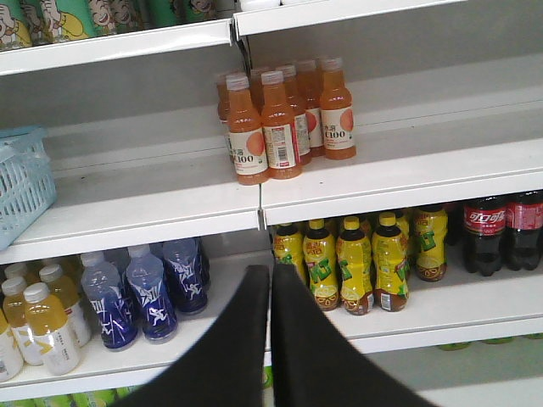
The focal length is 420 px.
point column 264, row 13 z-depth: 0.574 m.
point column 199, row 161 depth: 0.973 m.
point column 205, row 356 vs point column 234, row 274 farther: Point column 234, row 274.
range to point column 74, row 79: 0.942 m.
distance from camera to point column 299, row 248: 0.865 m.
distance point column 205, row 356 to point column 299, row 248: 0.801 m.
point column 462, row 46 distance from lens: 0.929 m.
